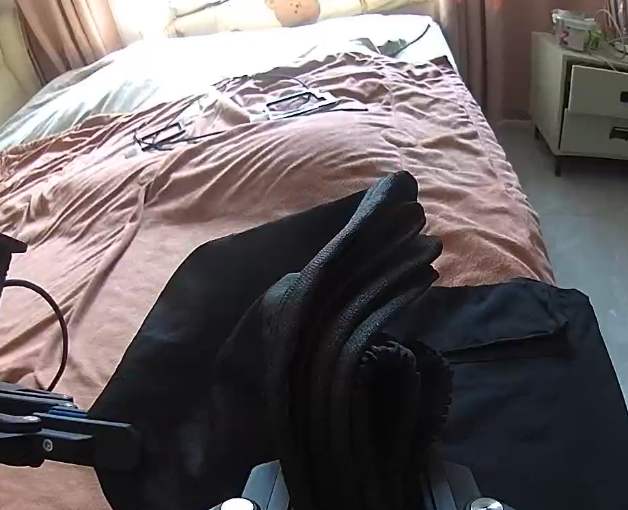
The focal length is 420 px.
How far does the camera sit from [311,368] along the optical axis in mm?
81

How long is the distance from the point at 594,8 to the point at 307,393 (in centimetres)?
184.5

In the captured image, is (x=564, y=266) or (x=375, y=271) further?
(x=564, y=266)

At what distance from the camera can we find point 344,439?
0.245 ft

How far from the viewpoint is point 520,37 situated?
1363mm

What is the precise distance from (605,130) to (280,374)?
5.104 feet

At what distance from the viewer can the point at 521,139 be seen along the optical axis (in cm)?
156.5

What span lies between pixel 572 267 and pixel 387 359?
45.04 inches

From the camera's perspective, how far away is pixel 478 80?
4.918 ft

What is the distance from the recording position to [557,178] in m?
1.333

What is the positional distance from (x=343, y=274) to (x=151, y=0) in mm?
2184

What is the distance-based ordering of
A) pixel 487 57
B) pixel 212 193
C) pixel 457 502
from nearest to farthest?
pixel 457 502 → pixel 212 193 → pixel 487 57

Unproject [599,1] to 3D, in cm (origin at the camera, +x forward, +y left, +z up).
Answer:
(117.4, -103.0, 105.1)

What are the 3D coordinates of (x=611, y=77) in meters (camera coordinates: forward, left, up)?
(1.054, -0.914, 0.621)

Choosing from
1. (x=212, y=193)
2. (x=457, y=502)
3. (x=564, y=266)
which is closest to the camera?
(x=457, y=502)

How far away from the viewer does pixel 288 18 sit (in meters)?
1.575

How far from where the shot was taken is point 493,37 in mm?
1370

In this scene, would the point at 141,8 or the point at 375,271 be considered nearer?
the point at 375,271

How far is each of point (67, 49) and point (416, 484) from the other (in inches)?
85.60

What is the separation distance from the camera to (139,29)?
1.731 meters

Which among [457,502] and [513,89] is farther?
[513,89]

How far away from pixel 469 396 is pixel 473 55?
158.1cm

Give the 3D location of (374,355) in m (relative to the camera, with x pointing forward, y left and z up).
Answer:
(0.080, -0.011, -0.019)
